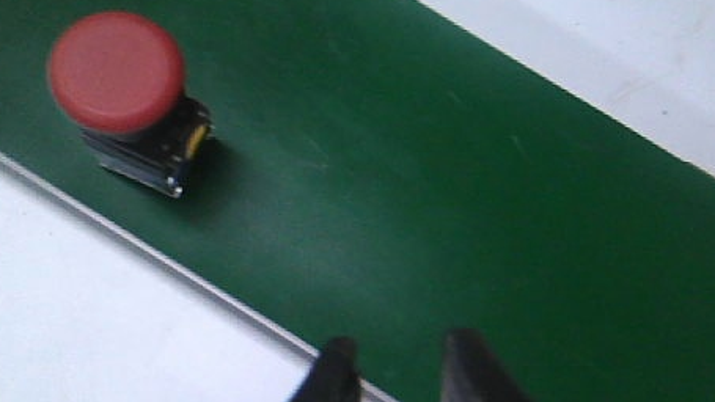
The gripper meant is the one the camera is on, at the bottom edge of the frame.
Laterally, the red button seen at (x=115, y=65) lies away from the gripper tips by 3.3 inches left.
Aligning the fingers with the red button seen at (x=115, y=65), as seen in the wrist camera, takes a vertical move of 1.0 inches up.
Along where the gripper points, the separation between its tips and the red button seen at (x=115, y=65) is 4.8 inches.
